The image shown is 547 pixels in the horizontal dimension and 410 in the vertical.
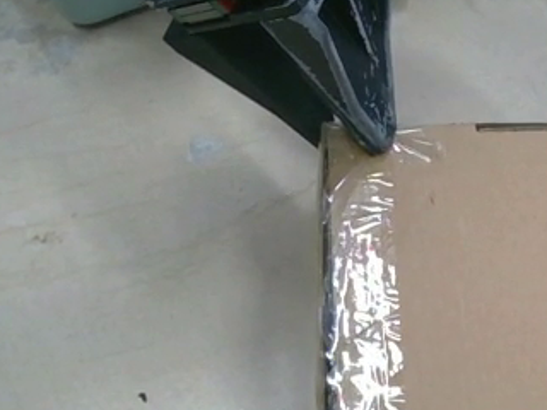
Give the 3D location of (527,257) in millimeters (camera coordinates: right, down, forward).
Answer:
(94, 19, 265)

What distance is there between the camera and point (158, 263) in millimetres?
351

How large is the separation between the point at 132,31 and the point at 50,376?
0.211m

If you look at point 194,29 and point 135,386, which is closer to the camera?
point 194,29

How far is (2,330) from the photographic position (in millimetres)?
336

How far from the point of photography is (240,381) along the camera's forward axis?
0.313 m

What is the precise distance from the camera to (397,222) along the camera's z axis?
10.93 inches

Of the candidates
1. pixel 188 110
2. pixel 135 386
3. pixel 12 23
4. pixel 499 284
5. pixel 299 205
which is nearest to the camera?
pixel 499 284

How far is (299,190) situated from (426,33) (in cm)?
13.4

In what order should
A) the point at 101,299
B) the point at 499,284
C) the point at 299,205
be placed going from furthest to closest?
the point at 299,205, the point at 101,299, the point at 499,284

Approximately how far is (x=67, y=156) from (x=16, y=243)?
5.5cm

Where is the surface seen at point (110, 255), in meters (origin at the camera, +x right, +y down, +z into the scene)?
(-0.075, 0.024, 0.355)

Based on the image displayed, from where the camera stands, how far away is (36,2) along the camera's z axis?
464 mm

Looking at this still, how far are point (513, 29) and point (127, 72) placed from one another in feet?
0.724

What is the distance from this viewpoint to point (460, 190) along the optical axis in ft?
0.935

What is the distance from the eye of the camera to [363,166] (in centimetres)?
29.6

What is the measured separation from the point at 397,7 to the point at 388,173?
0.188 metres

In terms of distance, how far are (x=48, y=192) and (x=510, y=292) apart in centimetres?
23.2

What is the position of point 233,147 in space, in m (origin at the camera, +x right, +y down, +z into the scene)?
(-0.019, -0.028, 0.389)

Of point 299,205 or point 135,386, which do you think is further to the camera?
point 299,205

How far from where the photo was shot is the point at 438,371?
0.788ft

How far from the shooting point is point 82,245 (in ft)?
1.180
